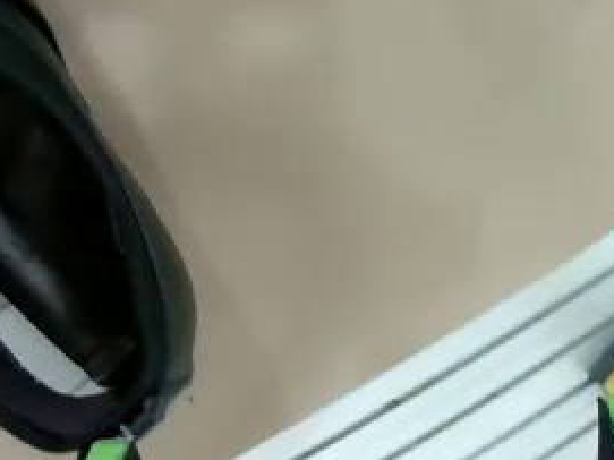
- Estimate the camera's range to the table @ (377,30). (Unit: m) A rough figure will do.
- roughly 0.27 meters
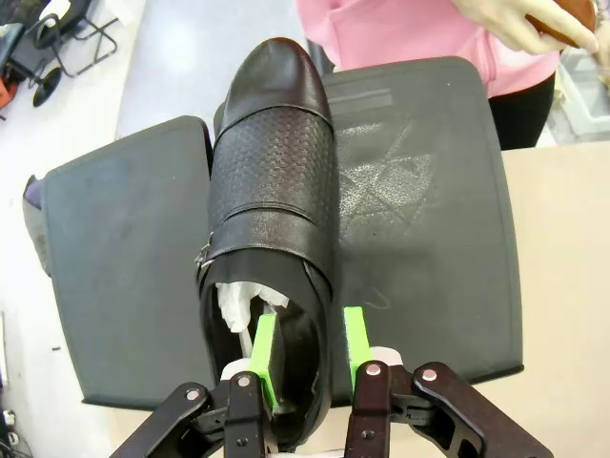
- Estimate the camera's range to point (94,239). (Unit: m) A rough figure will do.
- roughly 0.28 meters
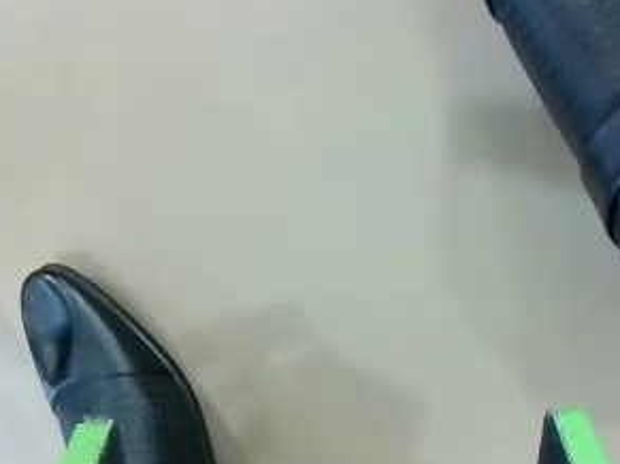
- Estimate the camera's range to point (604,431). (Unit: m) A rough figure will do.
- roughly 0.34 meters
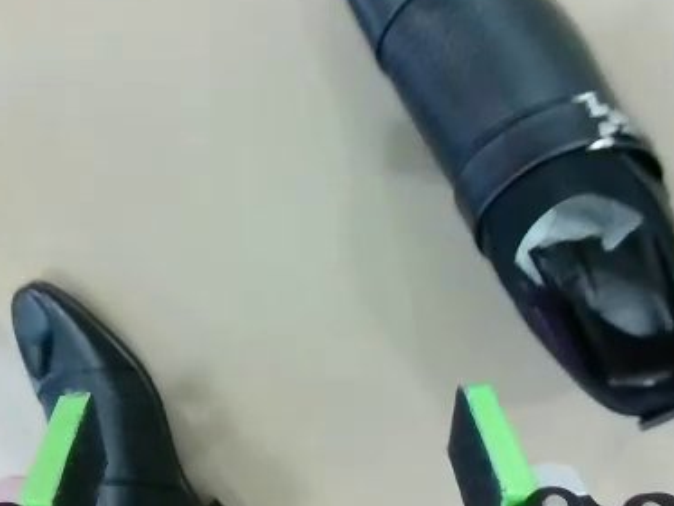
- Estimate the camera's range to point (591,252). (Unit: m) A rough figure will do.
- roughly 0.25 meters
